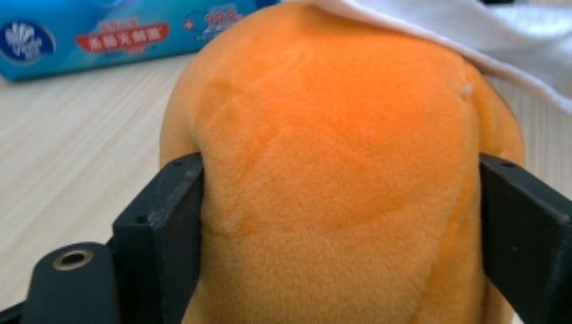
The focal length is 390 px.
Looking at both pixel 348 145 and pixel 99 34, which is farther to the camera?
pixel 99 34

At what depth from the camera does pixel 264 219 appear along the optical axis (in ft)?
0.256

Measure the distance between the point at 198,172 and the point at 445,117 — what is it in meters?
0.053

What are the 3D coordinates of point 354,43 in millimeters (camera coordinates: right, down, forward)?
(15, -26, 85)

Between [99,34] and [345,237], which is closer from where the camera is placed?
[345,237]

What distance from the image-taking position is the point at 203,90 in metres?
0.093

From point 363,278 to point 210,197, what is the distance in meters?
0.035

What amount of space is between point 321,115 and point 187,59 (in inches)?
9.02

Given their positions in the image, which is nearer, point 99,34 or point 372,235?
point 372,235

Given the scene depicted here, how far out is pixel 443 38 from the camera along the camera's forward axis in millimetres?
100

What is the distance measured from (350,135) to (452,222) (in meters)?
0.027

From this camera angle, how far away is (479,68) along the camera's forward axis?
10.3 centimetres

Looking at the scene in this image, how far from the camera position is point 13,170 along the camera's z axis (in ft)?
0.751

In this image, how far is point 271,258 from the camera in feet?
0.251

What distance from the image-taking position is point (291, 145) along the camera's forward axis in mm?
79

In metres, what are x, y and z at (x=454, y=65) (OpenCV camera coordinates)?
(0.043, -0.025, 0.097)

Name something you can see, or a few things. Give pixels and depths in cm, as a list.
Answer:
- wipe (450,2): 9.5 cm
- pack (110,9): 25.1 cm

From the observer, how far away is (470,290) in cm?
8.0
